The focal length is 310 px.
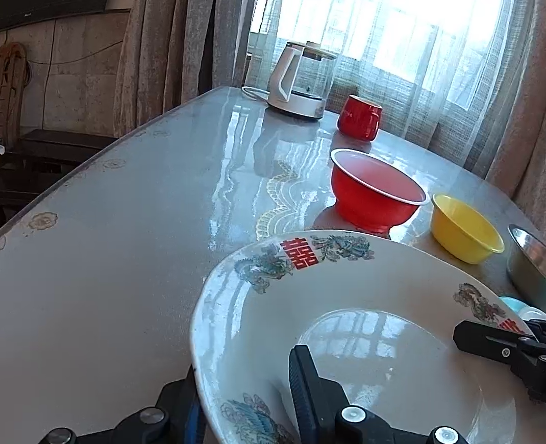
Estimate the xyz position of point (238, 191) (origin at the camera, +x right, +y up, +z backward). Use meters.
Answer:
(-0.035, 0.031, -0.315)

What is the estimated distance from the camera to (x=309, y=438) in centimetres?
6.8

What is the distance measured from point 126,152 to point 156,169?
0.06m

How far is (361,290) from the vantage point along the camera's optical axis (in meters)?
0.18

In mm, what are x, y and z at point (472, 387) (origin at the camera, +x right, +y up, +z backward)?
(118, -88, -135)

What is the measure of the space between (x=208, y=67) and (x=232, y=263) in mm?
1026

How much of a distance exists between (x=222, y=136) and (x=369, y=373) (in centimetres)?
39.4

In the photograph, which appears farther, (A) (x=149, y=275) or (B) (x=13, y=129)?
(B) (x=13, y=129)

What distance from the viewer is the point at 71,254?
18.7 centimetres

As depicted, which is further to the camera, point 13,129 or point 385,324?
point 13,129

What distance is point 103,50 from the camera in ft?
3.55

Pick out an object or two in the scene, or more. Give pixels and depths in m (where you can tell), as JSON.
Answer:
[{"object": "red mug", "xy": [358, 118], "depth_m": 0.629}, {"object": "table", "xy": [99, 231], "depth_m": 0.214}, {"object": "red bowl", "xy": [375, 191], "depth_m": 0.276}, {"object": "steel bowl", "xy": [544, 272]}, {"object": "kettle", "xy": [299, 79]}, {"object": "yellow bowl", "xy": [465, 229]}]

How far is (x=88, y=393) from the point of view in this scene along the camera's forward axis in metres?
0.12

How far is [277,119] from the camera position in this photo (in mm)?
622

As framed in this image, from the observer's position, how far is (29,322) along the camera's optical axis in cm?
13.4

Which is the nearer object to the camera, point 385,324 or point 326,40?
point 385,324

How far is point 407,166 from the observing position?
0.61m

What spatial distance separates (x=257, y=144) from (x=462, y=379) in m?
0.40
